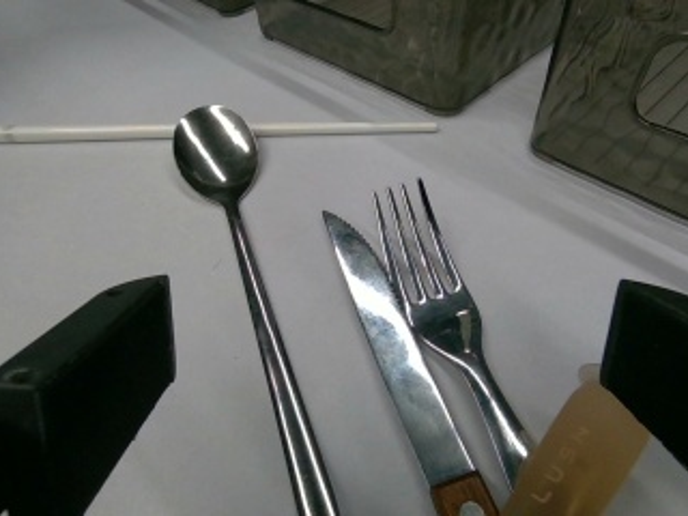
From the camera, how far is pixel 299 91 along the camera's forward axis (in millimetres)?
250

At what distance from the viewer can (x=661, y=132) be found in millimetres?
161

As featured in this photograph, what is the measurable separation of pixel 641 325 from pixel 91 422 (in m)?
0.087

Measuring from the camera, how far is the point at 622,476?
0.331 feet

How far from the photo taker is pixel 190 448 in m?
0.132

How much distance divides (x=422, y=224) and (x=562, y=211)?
0.176ft

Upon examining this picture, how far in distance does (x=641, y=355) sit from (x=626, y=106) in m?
0.119

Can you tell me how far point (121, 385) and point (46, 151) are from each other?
0.216 meters

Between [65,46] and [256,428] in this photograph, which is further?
[65,46]

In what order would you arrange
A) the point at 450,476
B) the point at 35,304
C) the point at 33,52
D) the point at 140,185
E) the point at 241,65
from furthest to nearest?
the point at 33,52
the point at 241,65
the point at 140,185
the point at 35,304
the point at 450,476

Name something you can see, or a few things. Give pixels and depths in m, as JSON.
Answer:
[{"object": "white table", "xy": [46, 216], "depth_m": 0.202}, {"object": "spoon", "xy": [216, 151], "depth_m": 0.202}, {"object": "smoked plastic trays", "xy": [422, 50], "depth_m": 0.208}, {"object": "pale tan translucent handle", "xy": [572, 456], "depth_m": 0.102}, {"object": "wood-handled knife", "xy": [390, 332], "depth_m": 0.149}, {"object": "fork", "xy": [443, 312], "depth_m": 0.152}]

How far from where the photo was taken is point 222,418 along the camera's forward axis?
5.38 inches

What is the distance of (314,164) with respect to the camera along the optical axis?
0.686 feet

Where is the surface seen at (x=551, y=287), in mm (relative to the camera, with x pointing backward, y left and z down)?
(-158, -70, 10)

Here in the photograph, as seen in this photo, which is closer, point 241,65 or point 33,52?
point 241,65

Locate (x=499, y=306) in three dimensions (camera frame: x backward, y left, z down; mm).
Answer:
(-154, -51, 16)

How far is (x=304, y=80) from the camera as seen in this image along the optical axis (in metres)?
0.256

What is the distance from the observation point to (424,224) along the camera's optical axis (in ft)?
0.591
